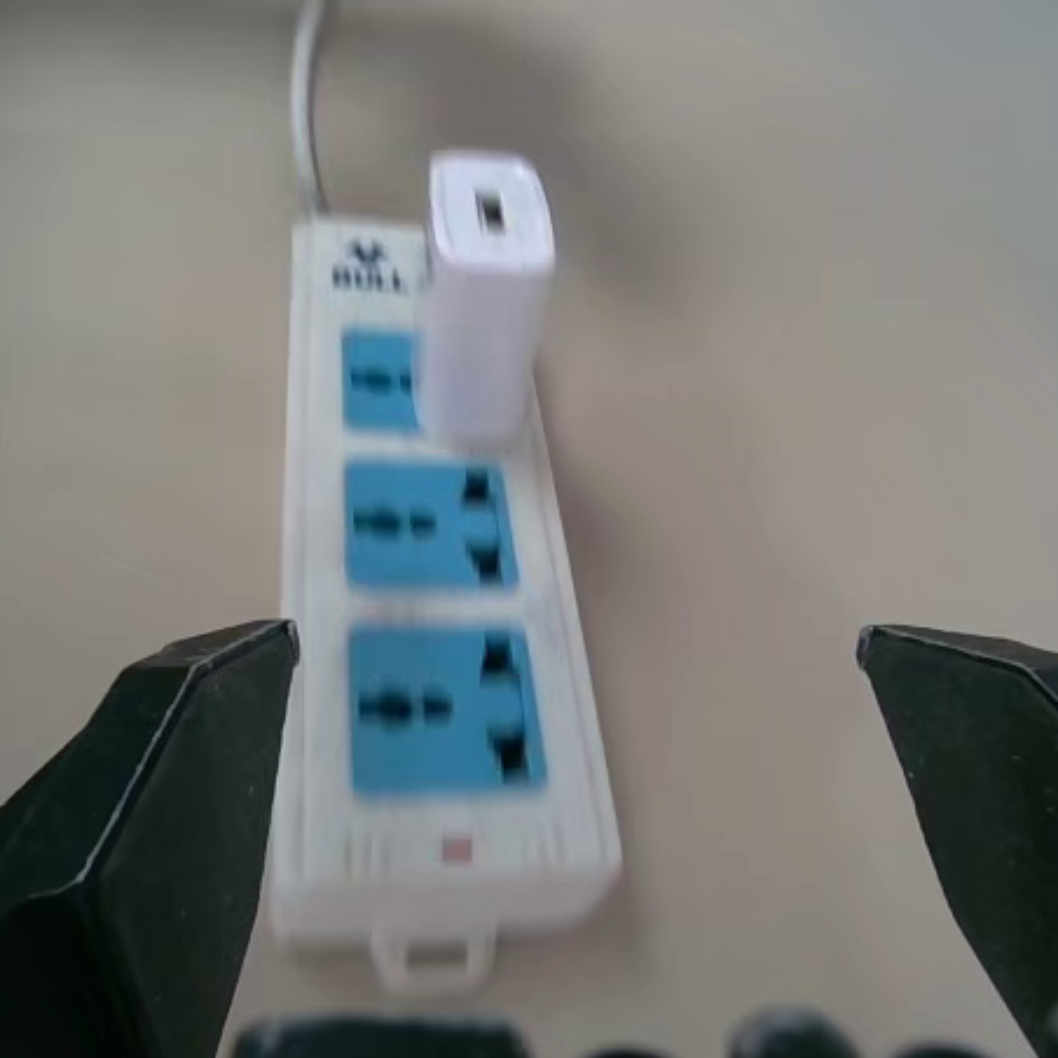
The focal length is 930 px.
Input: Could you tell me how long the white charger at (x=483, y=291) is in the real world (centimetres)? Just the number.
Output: 6
